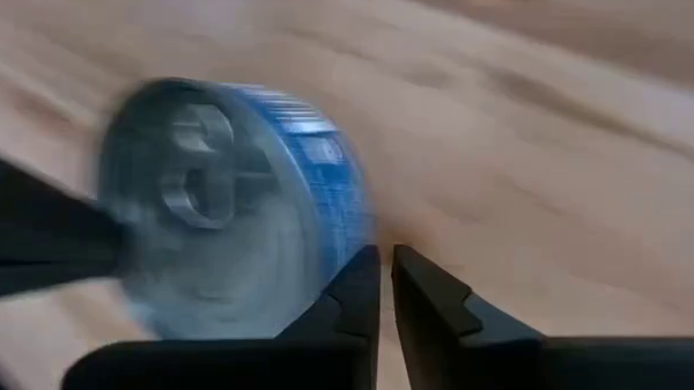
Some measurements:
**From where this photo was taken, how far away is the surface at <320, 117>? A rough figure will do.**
In this image, the depth of the surface at <320, 117> is roughly 12 centimetres.

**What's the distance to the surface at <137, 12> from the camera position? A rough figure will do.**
Seen from the camera, the surface at <137, 12> lies at a depth of 14 centimetres.

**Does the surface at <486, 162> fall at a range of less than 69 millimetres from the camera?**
nope

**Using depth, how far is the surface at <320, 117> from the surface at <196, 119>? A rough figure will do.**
distance from the surface at <320, 117> to the surface at <196, 119> is roughly 4 centimetres

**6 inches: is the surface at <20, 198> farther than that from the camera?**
nope

